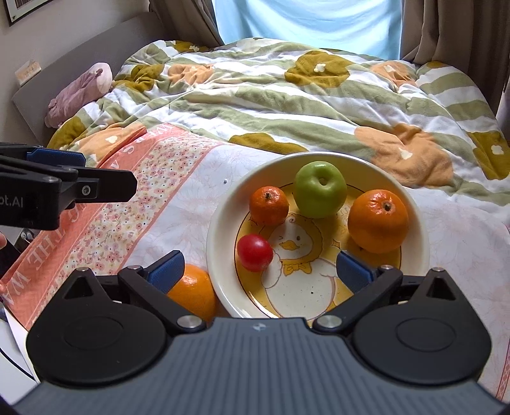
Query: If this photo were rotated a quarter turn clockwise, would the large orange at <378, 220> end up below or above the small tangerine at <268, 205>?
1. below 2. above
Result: 1.
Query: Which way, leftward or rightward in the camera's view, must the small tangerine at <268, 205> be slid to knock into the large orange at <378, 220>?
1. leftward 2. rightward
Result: 2.
